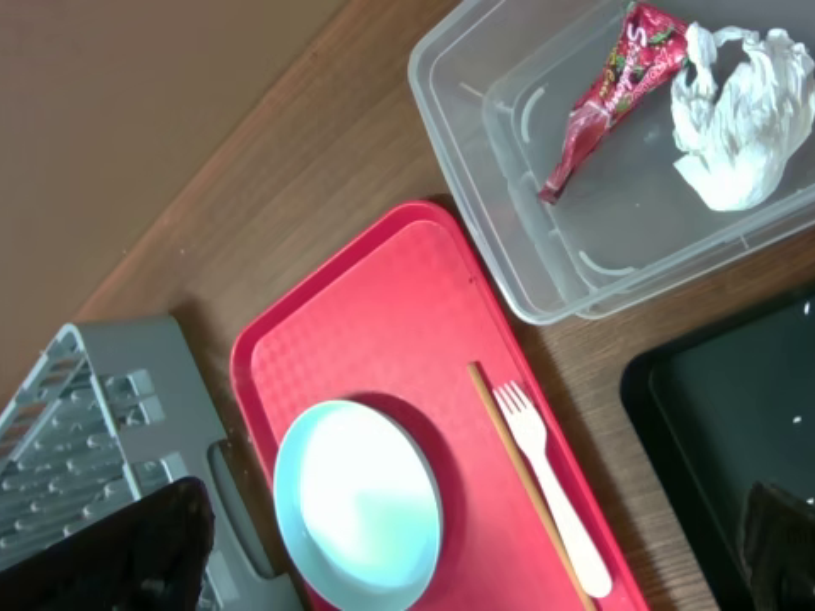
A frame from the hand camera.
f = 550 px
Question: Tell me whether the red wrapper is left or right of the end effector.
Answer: right

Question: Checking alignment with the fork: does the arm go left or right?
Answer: right

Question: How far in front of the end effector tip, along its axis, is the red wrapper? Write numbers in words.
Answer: thirty-one centimetres

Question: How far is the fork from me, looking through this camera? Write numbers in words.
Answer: forty-one centimetres

